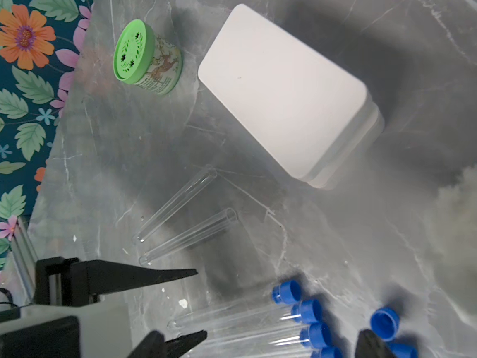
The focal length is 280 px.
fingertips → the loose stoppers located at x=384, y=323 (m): 0.12
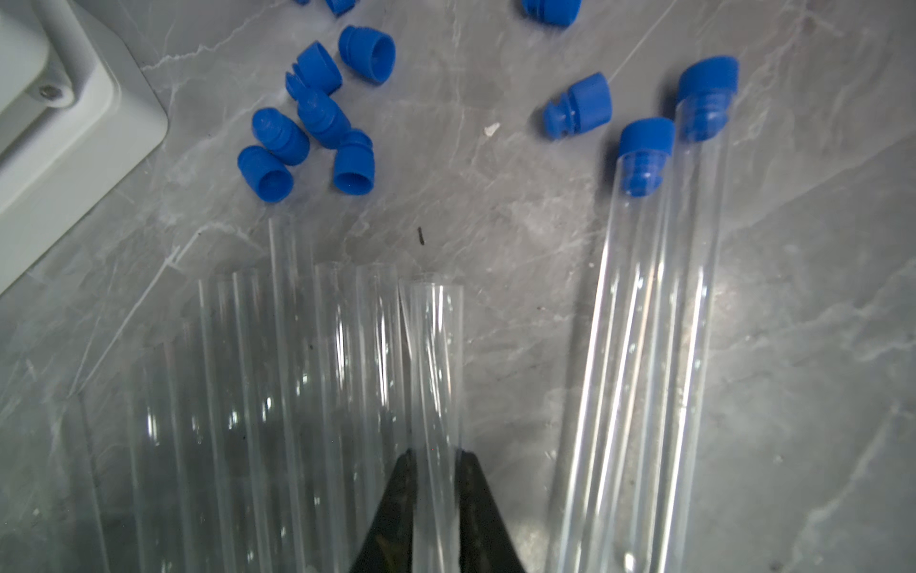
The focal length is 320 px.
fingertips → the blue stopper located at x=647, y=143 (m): 0.11
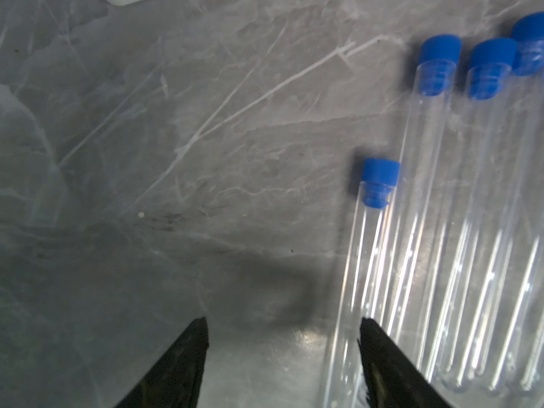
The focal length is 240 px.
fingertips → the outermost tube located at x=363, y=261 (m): 0.05
